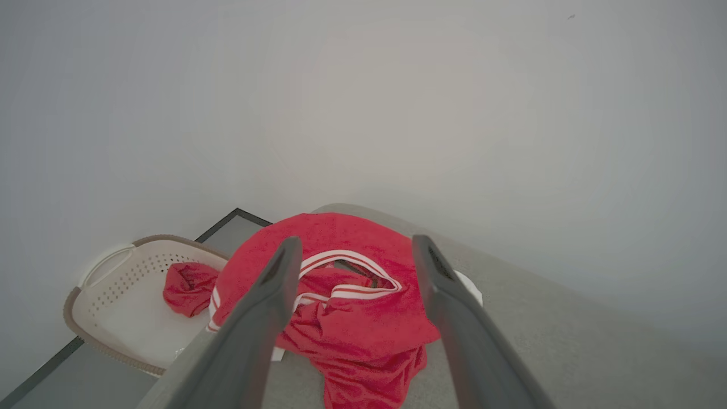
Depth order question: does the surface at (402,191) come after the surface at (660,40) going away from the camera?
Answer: Yep
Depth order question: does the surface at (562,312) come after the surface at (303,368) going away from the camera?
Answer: Yep
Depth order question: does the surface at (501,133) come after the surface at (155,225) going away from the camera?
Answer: Nope
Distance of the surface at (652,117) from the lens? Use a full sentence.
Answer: The distance between the lens and the surface at (652,117) is 16.0 inches.
